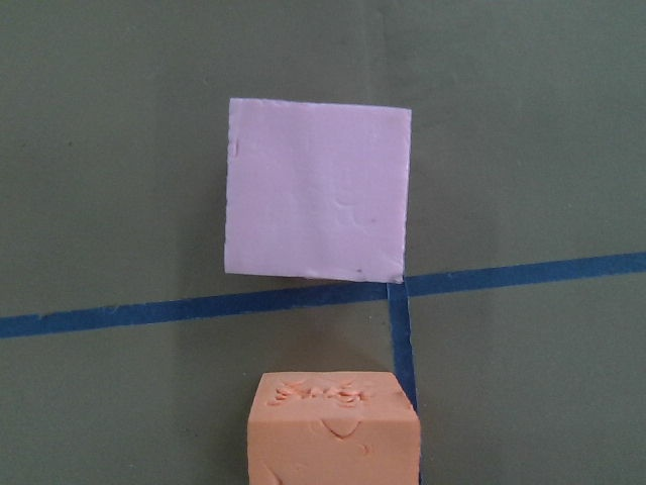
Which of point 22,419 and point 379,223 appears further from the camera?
point 22,419

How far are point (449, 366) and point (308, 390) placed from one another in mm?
73

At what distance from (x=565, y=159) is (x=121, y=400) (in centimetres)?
23.9

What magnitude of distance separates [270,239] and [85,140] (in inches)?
4.48

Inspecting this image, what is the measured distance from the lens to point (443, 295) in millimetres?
225

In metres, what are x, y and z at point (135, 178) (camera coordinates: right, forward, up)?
(-0.086, 0.216, 0.031)

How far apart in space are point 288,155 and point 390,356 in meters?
0.114

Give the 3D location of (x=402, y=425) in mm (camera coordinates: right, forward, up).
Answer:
(28, 167, -64)

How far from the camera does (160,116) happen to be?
0.705ft

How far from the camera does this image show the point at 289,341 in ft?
0.729

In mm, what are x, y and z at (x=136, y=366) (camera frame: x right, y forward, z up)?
(-87, 219, -57)

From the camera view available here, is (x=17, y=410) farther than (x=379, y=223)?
Yes

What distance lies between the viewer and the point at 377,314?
22.4 cm

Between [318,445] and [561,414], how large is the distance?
135mm

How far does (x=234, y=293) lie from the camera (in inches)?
8.67

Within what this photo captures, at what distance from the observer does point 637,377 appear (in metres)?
0.230

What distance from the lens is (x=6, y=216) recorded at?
0.214 meters

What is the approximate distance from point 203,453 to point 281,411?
0.074 meters

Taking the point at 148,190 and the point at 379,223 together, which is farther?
the point at 148,190

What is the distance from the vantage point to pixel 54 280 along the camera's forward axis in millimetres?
216

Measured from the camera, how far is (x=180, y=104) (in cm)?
21.5
